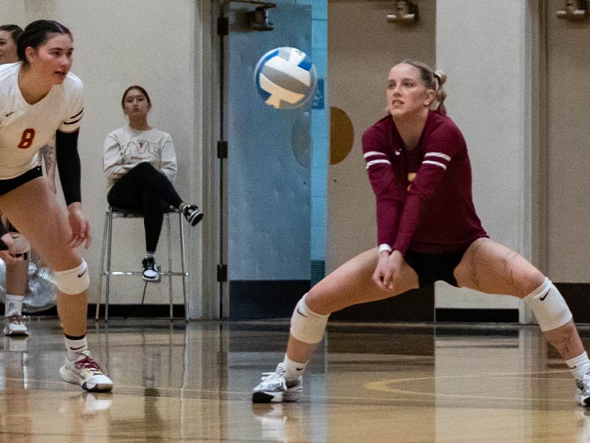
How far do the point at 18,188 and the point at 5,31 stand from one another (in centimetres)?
459

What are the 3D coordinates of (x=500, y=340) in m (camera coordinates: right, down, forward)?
(1.50, 0.86, 17.50)

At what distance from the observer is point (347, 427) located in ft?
25.9

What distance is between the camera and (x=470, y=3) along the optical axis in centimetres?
2158

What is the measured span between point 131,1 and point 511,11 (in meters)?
4.15

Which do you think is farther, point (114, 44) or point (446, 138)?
point (114, 44)

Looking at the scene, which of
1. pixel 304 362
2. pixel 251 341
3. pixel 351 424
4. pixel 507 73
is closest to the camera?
pixel 351 424

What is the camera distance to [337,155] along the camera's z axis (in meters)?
23.4

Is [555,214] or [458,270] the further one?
[555,214]

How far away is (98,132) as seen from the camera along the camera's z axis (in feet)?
77.7

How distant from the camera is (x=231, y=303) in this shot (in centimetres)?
2370

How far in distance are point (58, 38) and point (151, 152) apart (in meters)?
12.5

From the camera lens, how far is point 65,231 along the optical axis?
10.5m

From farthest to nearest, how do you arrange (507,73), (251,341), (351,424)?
1. (507,73)
2. (251,341)
3. (351,424)

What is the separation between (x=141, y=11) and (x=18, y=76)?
13504mm

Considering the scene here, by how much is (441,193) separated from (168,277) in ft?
46.2

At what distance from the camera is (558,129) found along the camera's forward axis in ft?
71.8

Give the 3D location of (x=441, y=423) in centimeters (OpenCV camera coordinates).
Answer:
(49, 68, 813)

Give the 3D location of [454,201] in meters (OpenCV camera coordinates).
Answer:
(0.62, -0.08, 9.42)

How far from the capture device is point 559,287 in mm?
21984

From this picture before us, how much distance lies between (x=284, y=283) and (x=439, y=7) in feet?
14.0

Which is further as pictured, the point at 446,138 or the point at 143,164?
the point at 143,164

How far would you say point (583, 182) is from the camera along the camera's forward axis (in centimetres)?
2184
